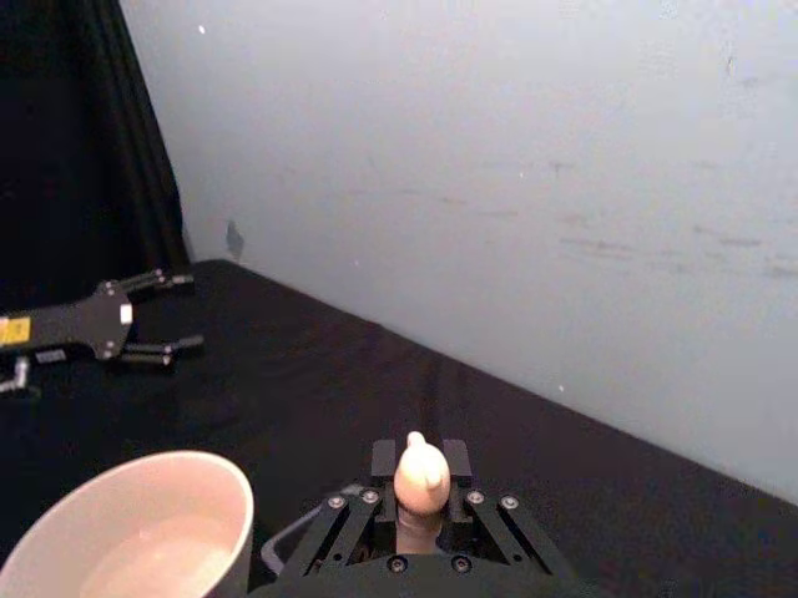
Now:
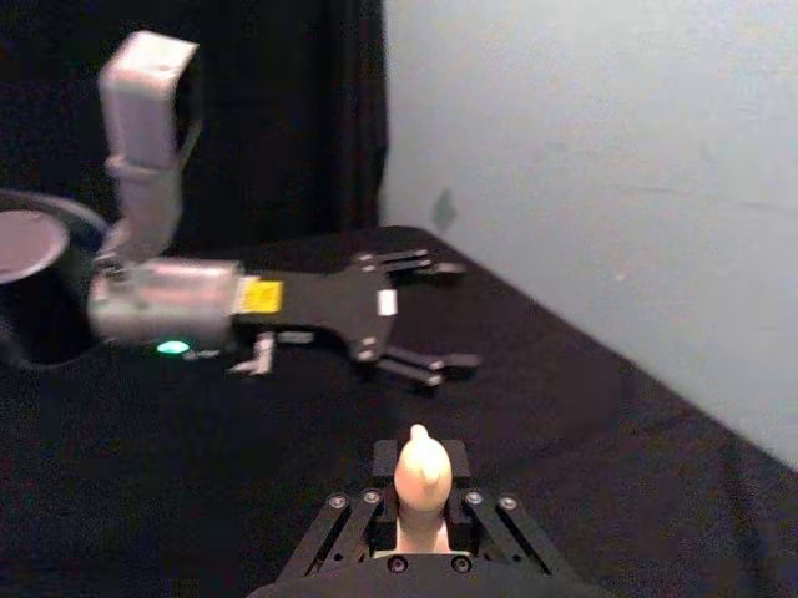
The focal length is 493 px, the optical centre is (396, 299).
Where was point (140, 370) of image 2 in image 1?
out of view
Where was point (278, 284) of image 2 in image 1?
[28, 319]
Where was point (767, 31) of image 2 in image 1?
[375, 77]
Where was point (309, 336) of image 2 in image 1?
[62, 352]
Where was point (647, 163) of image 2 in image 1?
[345, 174]
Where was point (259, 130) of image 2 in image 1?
[39, 196]
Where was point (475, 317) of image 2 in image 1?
[260, 320]
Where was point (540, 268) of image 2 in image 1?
[309, 269]
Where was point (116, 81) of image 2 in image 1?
out of view
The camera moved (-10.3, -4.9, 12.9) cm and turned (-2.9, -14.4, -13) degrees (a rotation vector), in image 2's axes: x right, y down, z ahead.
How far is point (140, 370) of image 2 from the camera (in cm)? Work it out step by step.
Match in image 1: out of view, so can't triangulate
Depth ≈ 45.2 cm
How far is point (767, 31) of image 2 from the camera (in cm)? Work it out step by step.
Match in image 1: (375, 77)
Lens distortion: small
With the camera's turn undone = (375, 77) rotated by (2.9, 14.4, 13) degrees = (558, 54)
Parallax in x = 558 − 767 = -209 px
Pixels from centre = 558 − 396 = 162 px
Depth = (focal length × move right − pixels from centre × move ahead) ÷ parallax = (493 × (-10.3) − 162 × 12.9) ÷ (-209) = (-5077.9 − 2089.8) ÷ (-209) = -7167.7 ÷ (-209) = 34.3 cm
